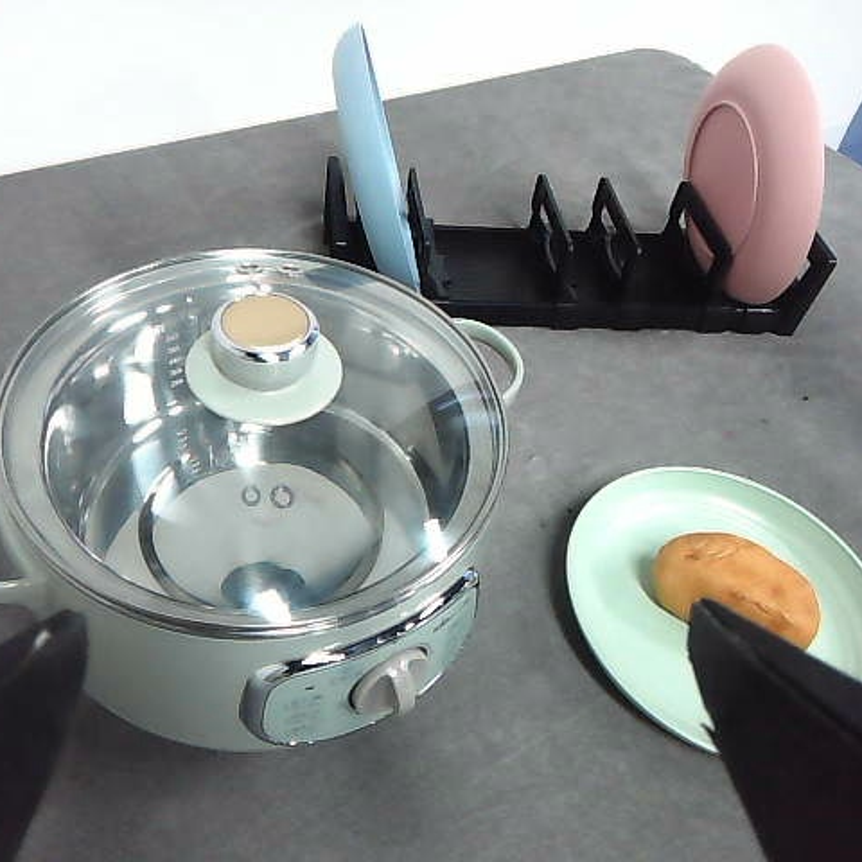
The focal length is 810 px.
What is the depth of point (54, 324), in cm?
41.7
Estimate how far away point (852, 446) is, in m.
0.64
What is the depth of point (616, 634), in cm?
49.9
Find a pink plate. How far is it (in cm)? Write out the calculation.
Pixel: (755, 160)
Endpoints: (754, 47), (754, 302)
Apparent size = 302 - 47 = 255 px
True size ≈ 19.3 cm
Distance from the camera = focal length * true size / apparent size = 810 * 19.3 / 255 = 61.3 cm
